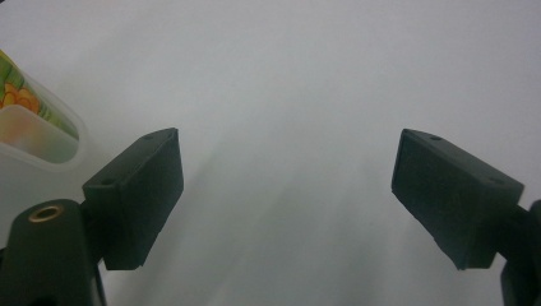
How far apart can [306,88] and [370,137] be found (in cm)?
4.9

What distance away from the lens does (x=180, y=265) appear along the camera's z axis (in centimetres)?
12.5

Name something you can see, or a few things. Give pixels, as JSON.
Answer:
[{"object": "clear plastic container", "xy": [40, 135]}]

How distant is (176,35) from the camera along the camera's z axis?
0.724ft

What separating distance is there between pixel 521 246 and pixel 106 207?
3.86 inches

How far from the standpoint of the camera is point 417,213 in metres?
0.089

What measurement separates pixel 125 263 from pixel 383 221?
0.324ft

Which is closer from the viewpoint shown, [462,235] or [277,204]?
[462,235]

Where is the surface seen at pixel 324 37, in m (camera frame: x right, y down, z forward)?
(0.037, -0.079, 0.188)

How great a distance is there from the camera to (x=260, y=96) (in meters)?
0.170

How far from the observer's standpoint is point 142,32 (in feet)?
0.759

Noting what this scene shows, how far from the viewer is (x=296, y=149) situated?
146mm

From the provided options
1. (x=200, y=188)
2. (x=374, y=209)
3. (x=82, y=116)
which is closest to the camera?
(x=374, y=209)

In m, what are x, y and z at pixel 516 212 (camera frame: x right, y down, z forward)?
(0.058, 0.014, 0.065)

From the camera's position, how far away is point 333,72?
17.0 cm

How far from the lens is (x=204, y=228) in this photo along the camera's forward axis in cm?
13.2

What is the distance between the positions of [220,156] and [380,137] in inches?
3.36

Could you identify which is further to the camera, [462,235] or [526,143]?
[526,143]
